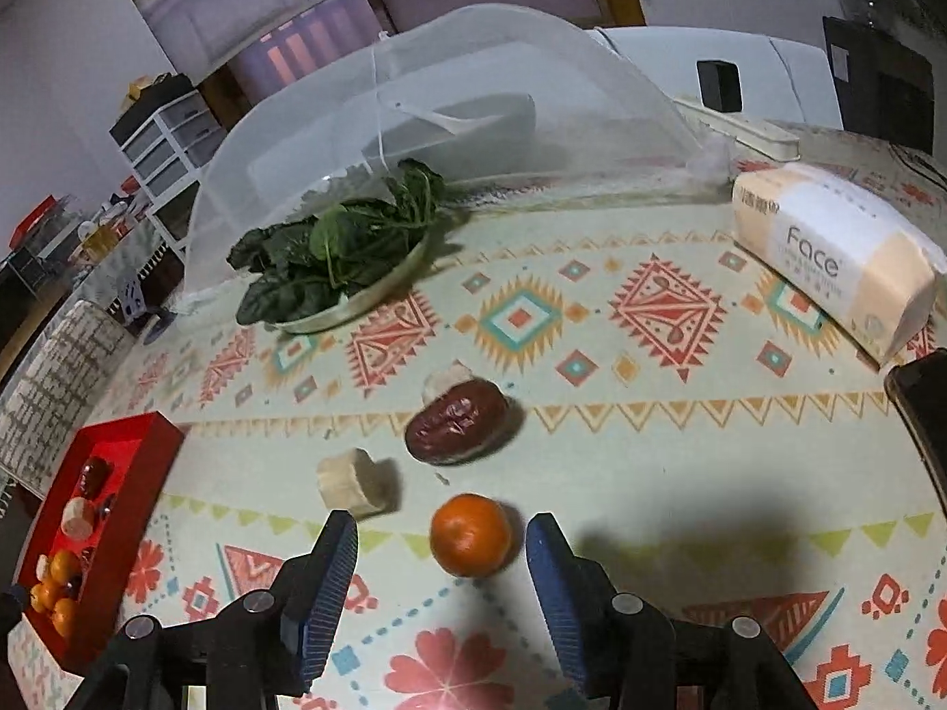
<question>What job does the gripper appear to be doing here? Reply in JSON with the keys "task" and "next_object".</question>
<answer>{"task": "picking up small food items from the table, probably to sort them into the red box", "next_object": "small orange fruit"}</answer>
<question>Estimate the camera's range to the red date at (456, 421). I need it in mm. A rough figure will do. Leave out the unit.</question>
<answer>188</answer>
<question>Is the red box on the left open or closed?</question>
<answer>The red box is open at the top.</answer>
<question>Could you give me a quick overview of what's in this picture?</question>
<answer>A black two-fingered gripper reaches over a table with a colourful patterned cloth, with a small orange fruit between its fingers and a wrinkled dark red fruit and pale chunks nearby. A red box holding similar items sits on the left, and a plate of leafy greens is further back by a sheer white mesh cover. A soft pack printed with the word "Face" and part of a dark device are on the right.</answer>
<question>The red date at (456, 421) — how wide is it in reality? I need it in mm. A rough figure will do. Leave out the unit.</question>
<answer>32</answer>
